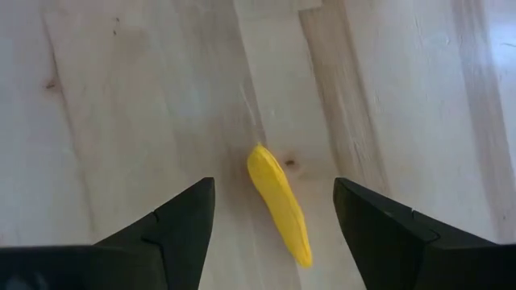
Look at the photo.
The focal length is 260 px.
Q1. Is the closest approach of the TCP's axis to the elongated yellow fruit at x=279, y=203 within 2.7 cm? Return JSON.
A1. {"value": true}

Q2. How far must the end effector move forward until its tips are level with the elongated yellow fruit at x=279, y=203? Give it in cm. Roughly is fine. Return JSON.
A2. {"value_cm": 1}

